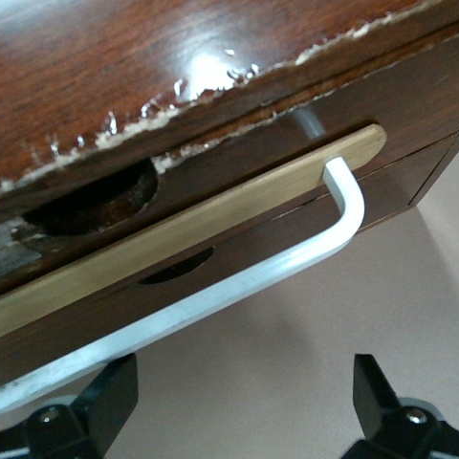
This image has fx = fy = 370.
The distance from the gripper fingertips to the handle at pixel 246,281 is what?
Approx. 5.6 cm.
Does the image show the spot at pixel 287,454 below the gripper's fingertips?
Yes.
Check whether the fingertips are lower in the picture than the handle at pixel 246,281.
Yes.
